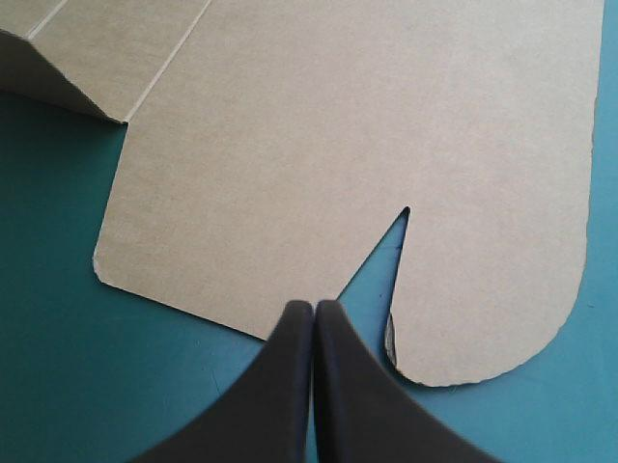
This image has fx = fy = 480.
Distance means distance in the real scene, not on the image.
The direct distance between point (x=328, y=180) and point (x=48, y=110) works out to 0.176 m.
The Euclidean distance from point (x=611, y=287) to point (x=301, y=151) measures 0.187 m.
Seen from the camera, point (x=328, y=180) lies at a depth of 0.280 m.
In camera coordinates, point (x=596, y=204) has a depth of 0.285 m.
